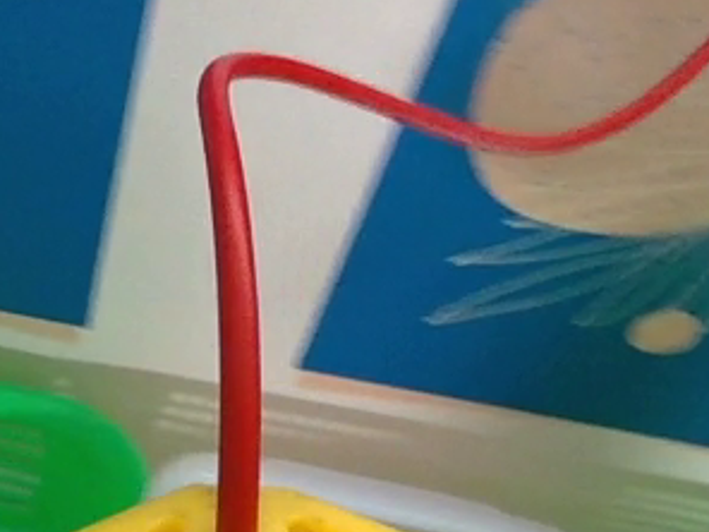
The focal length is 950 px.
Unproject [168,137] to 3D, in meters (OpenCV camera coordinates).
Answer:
(-0.089, -0.062, 0.444)

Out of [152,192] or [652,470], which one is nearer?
[152,192]

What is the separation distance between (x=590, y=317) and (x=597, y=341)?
21 millimetres

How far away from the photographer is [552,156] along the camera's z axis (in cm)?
46.3

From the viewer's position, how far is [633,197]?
483mm

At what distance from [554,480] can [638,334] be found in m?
0.14

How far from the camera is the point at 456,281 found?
52.0cm

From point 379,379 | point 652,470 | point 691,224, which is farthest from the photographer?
point 652,470

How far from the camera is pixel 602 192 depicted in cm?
48.0

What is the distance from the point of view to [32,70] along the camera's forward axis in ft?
1.36

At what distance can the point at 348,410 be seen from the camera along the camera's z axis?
1.955 ft

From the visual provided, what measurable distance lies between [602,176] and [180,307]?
23.3 cm

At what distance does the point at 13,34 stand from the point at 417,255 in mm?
234

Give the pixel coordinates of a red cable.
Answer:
[235,334]

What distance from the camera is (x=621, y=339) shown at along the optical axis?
0.56 metres

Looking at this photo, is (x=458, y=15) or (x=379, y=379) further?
(x=379, y=379)

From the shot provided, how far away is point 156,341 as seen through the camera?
21.54 inches

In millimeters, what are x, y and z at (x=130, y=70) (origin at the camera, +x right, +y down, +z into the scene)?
(-102, -89, 417)
